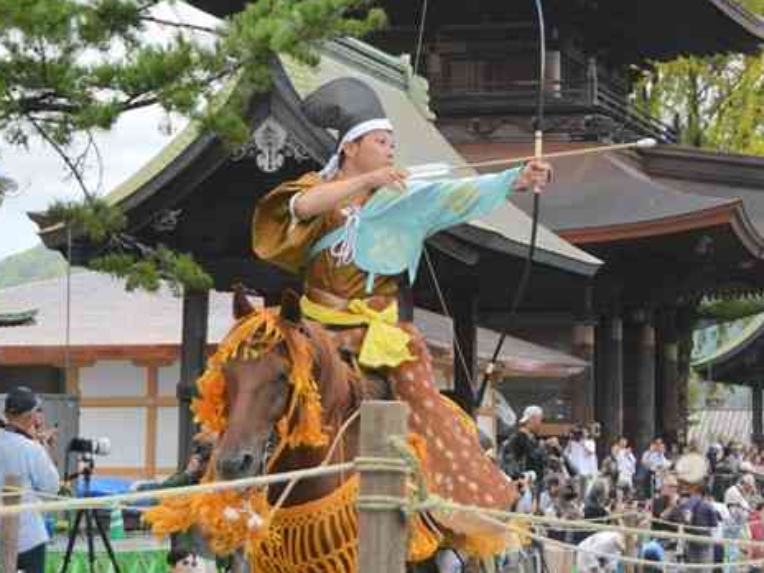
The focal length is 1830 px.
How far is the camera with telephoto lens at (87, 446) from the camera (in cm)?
1183.2
